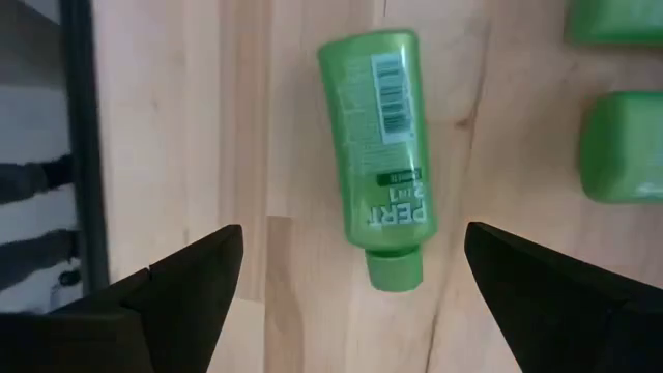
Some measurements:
Question: left/right distance from the fingertips to the green bottle @ (369, 61)
I need it in millimetres. Use signs: + is right.
Answer: 3

Question: what is distance of the green bottle @ (369, 61) to the camera
I need it in millimetres.
Answer: 115

Question: Which vertical way does the arm shift, in its camera's picture, to aim straight at the green bottle @ (369, 61)?
Answer: up

